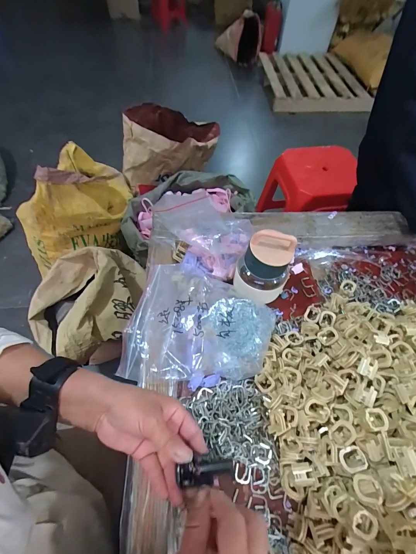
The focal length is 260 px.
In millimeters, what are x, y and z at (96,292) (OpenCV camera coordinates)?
(-276, 39, 656)

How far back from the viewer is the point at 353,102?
6.506ft

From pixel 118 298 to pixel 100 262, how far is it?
0.105m

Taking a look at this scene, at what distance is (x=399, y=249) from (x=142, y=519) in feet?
1.862

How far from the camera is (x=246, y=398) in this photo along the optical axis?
33.9 centimetres

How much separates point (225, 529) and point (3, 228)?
64.97 inches

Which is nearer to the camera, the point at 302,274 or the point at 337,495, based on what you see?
the point at 337,495

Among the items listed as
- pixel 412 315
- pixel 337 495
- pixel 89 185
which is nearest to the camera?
pixel 337 495

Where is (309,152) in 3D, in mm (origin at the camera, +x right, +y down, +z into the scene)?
(385, -470, 1000)

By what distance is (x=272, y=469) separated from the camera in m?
0.308

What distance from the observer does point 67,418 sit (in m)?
0.270

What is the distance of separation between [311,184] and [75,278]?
90.3 centimetres

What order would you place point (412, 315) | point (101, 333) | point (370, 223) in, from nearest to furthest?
point (412, 315) → point (370, 223) → point (101, 333)

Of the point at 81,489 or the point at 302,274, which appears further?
the point at 302,274

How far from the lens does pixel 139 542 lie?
26.0cm

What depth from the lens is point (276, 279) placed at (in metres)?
0.376

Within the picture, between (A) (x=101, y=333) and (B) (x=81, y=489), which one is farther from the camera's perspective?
(A) (x=101, y=333)

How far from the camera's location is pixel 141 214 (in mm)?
901

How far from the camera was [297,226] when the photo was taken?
1.572 ft

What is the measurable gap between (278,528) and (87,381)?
0.255m

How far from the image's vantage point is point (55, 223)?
2.470 ft

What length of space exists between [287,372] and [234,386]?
0.071m

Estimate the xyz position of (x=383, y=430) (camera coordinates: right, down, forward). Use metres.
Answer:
(0.177, 0.155, 0.268)
